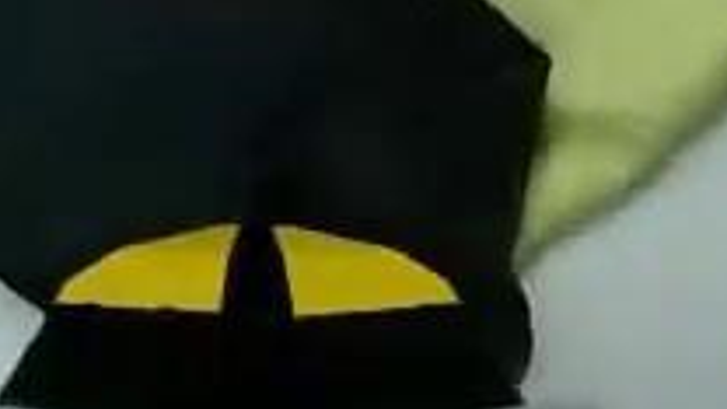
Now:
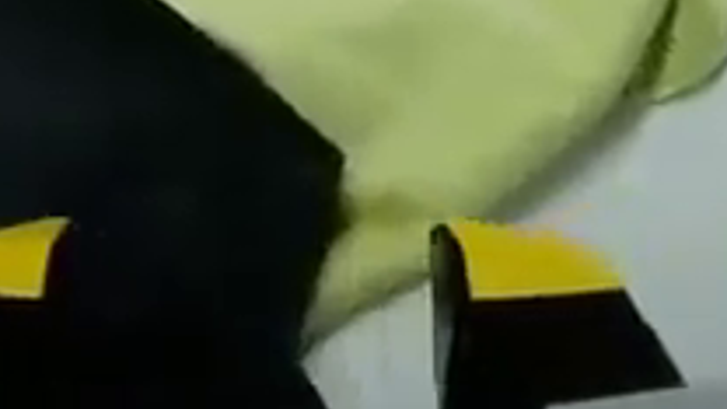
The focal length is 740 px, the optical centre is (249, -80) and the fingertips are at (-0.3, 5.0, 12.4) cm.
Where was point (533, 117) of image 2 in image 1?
[717, 35]
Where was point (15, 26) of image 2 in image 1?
out of view
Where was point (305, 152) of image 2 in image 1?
[509, 54]
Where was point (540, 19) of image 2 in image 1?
out of view
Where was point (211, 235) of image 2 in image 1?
[415, 152]
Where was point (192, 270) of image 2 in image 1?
[399, 190]
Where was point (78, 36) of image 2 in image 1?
out of view
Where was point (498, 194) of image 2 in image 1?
[691, 110]
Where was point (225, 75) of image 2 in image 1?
out of view
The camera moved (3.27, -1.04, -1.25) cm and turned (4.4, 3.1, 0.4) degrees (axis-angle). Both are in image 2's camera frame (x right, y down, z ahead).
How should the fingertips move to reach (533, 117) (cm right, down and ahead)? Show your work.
In image 1: (717, 35)
Lens distortion: too large to triangulate
Depth by eye: about 15.6 cm
Right of the camera: about 6.5 cm
Down from the camera: about 4.5 cm
From the fingertips = (right, down, depth) - fingertips = (6.5, 4.5, 15.6) - (-0.3, 5.0, 12.4) = (6.8, -0.5, 3.2) cm
Would closing now pinch that exact spot? no
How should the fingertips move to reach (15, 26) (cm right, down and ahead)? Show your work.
In image 1: out of view, so can't triangulate
Depth by eye: about 18.1 cm
Right of the camera: about -6.0 cm
Down from the camera: about 2.7 cm
From the fingertips = (right, down, depth) - fingertips = (-6.0, 2.7, 18.1) - (-0.3, 5.0, 12.4) = (-5.7, -2.3, 5.7) cm
Would closing now pinch that exact spot? no
